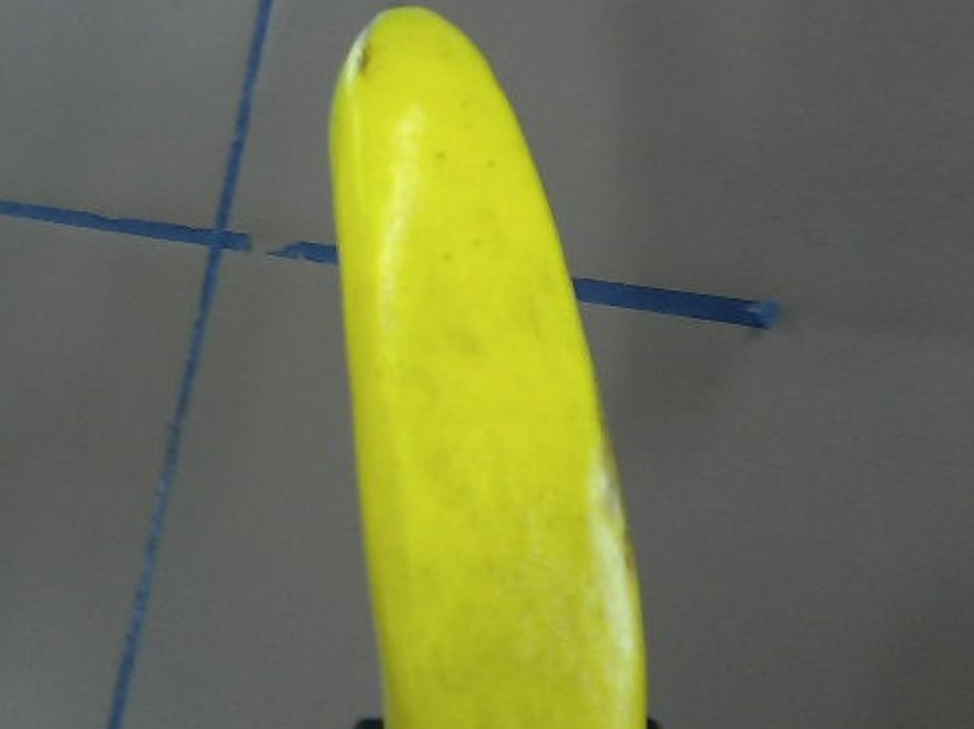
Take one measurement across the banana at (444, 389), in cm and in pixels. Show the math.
Real span ≈ 3.5 cm
Edges: (352, 400), (594, 373)
Span in pixels = √((594 - 352)² + (400 - 373)²) = 244 px
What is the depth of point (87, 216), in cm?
60.4
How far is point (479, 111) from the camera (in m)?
0.146
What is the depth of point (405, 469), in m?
0.121
